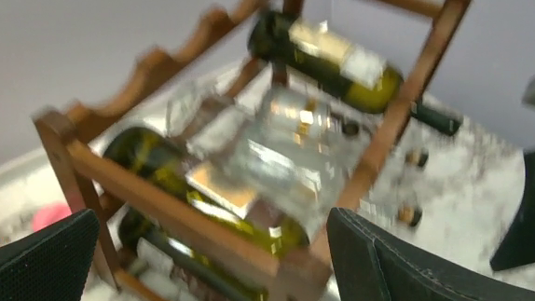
| the dark green bottle at (354, 75) distance from fingertips (centimeters) | 41 |
